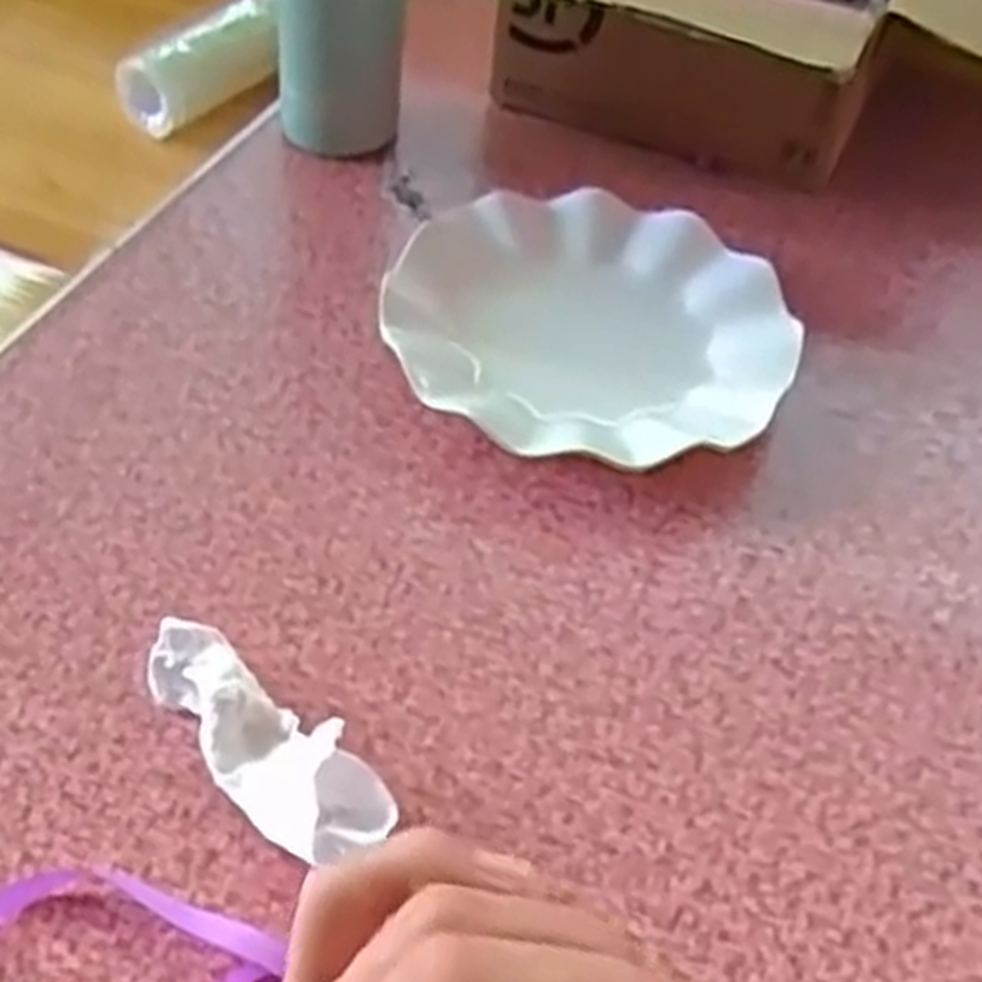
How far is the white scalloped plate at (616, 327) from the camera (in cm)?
60.7
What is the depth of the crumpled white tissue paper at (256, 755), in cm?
45.5
